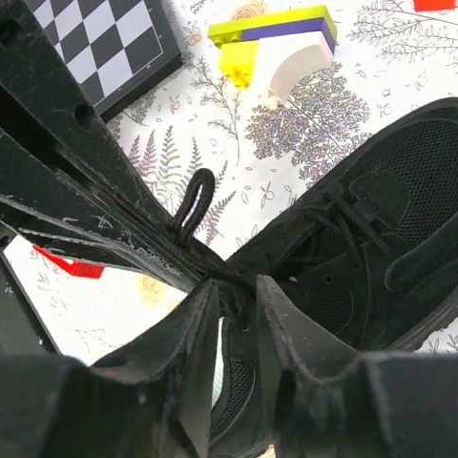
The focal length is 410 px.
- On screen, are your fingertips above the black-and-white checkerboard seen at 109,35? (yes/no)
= no
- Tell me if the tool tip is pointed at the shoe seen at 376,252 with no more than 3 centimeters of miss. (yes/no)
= no
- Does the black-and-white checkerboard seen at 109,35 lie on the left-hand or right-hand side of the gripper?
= left
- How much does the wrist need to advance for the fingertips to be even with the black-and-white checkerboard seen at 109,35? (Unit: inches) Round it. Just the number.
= 13
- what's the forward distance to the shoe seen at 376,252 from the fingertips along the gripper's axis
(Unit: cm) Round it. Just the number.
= 4
